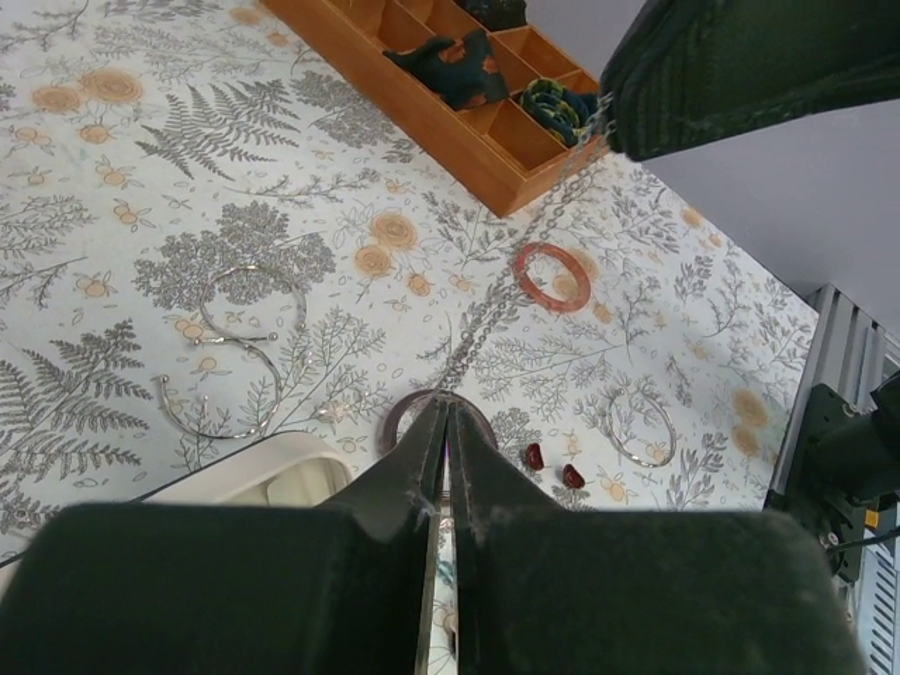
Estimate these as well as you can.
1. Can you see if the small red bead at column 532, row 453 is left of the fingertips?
no
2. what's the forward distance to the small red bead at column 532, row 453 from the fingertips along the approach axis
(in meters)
0.100 m
